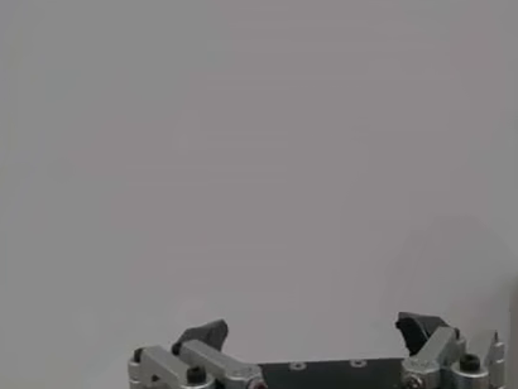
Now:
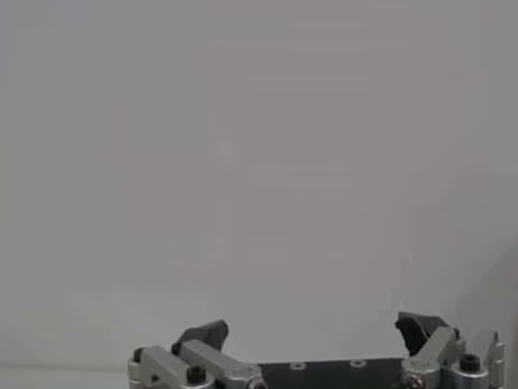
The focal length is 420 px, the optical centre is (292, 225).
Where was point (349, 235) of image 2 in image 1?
[329, 287]
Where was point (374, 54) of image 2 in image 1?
[347, 108]
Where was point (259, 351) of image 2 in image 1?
out of view
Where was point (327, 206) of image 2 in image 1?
[306, 258]
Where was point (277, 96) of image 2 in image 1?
[252, 150]
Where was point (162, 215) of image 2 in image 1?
[136, 272]
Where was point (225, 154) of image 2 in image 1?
[200, 209]
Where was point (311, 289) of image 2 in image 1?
[292, 345]
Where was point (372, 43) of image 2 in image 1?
[344, 97]
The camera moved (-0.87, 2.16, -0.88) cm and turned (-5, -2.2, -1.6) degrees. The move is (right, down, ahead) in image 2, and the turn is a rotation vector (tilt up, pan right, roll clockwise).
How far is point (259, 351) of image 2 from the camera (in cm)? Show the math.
Match in image 1: out of view, so can't triangulate
Depth by eye ≈ 59.0 cm
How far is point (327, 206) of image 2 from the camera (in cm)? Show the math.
Match in image 1: (306, 258)
Lens distortion: small
With the camera's turn undone = (306, 258) rotated by (5, 2.2, 1.6) degrees = (322, 222)
Disparity in y = 222 − 206 = 16 px
Pixels from centre = 222 − 225 = -3 px
Depth = (focal length × move down − pixels from centre × move ahead) ÷ disparity = (420 × 2.16 − (-3) × (-0.88)) ÷ 16 = (907.2 − 2.64) ÷ 16 = 904.56 ÷ 16 = 56.5 cm
